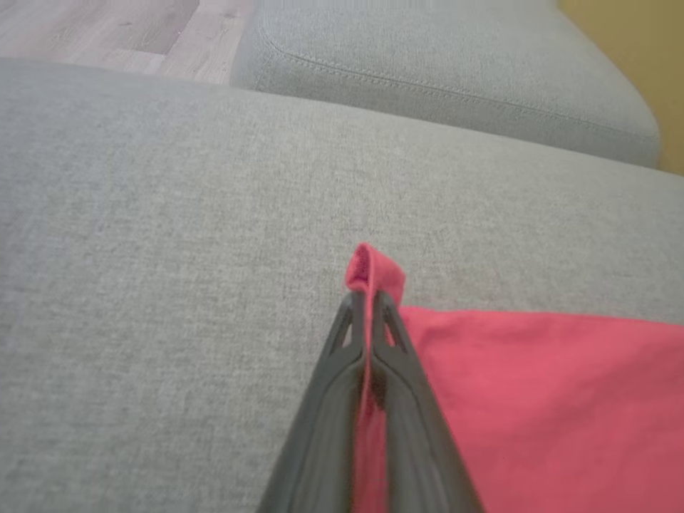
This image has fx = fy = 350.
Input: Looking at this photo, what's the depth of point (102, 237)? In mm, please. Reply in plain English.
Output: 131 millimeters, roughly.
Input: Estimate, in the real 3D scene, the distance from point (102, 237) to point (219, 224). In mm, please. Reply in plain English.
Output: 40 millimeters or so.
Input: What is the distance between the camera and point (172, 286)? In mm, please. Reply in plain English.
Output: The camera is 122 millimeters from point (172, 286).
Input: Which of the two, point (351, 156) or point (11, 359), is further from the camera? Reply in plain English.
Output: Probably point (351, 156).
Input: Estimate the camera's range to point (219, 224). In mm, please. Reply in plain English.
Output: 143 millimeters from the camera.
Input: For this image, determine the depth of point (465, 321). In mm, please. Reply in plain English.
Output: Approximately 125 millimeters.
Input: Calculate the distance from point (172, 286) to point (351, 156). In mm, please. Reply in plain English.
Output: Approximately 114 millimeters.
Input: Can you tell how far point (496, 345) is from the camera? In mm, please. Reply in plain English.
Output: Close to 123 millimeters.
